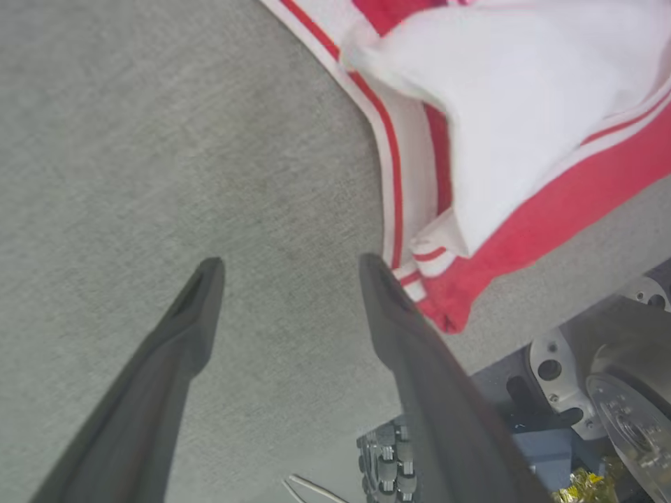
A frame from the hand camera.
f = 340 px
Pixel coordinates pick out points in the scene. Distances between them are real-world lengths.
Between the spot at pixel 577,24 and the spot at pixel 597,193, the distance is 6.8 centimeters.
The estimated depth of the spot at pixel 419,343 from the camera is 7.6 centimeters.
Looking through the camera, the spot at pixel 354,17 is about 12.7 centimeters away.
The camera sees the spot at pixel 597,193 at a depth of 14.6 centimeters.
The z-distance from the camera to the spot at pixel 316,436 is 18.6 centimeters.
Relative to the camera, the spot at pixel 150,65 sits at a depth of 12.8 centimeters.
